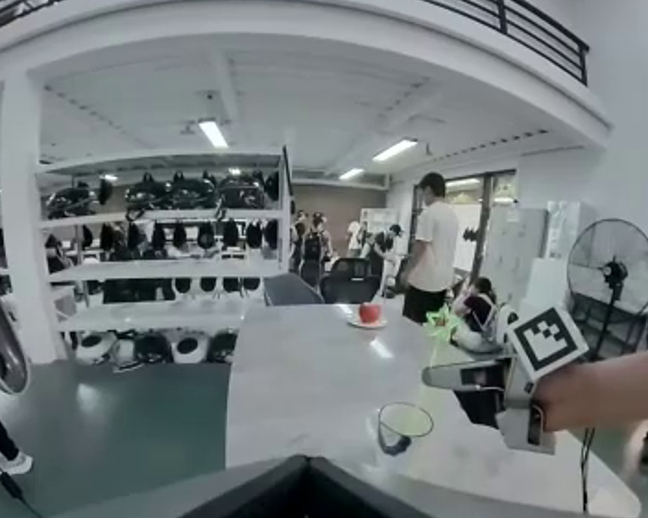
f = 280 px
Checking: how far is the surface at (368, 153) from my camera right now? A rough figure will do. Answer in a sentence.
In camera coordinates, the surface at (368, 153) has a depth of 4.6 m.
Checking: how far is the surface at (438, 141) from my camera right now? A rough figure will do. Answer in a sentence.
In camera coordinates, the surface at (438, 141) has a depth of 4.2 m.
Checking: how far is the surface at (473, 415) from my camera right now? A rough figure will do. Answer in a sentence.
In camera coordinates, the surface at (473, 415) has a depth of 0.3 m.
